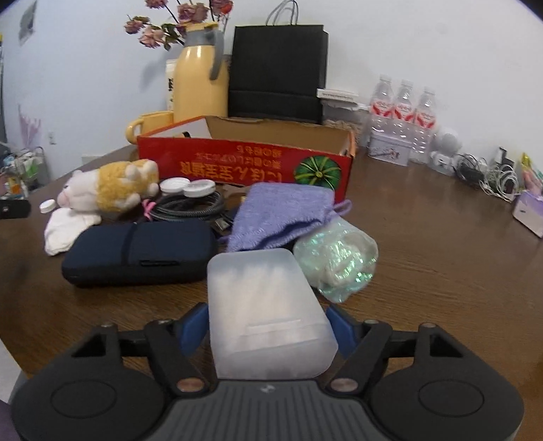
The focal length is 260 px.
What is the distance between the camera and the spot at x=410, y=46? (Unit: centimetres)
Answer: Depth: 53.8cm.
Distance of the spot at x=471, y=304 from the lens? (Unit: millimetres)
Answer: Estimated at 191mm.
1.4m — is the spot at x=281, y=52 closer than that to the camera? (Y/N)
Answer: Y
